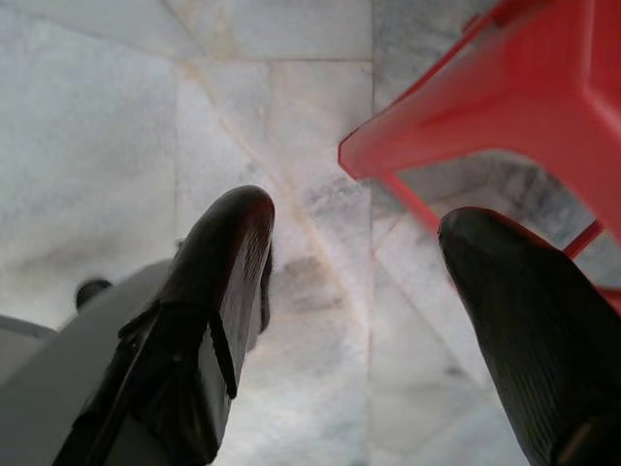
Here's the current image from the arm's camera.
- nearest pick (the spot at (x=458, y=250), the spot at (x=370, y=112)): spot at (x=458, y=250)
- farther from lens, the spot at (x=331, y=193) or the spot at (x=558, y=300): spot at (x=331, y=193)
- estimated depth of the spot at (x=321, y=171) (inches): 24.9
- the spot at (x=428, y=56)/the spot at (x=523, y=112) farther from lens: spot at (x=428, y=56)
